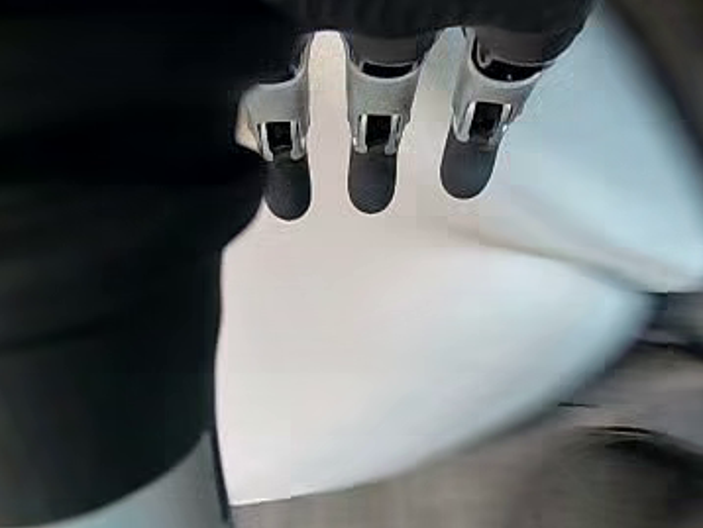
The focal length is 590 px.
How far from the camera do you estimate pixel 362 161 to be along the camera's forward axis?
15.6cm

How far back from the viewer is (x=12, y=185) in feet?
0.153

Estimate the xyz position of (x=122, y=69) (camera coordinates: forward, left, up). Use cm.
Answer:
(4.8, 1.9, 1.6)

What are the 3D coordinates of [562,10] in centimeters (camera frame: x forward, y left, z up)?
(7.3, -2.6, 3.1)

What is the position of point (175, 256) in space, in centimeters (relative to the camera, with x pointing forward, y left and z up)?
(5.6, 1.7, 0.1)

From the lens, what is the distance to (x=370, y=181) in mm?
162

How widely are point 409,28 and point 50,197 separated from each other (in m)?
0.047

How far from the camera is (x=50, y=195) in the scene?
48 millimetres

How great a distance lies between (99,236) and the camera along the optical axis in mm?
51

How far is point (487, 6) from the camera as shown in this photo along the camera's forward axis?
70mm

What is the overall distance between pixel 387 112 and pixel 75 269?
10.0 cm

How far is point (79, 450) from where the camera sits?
0.055 m

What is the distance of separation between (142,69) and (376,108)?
3.66 inches

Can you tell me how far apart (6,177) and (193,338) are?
0.024 m

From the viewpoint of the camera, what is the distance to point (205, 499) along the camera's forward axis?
63 millimetres

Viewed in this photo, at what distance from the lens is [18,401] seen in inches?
2.06

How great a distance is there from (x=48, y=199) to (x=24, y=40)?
12mm
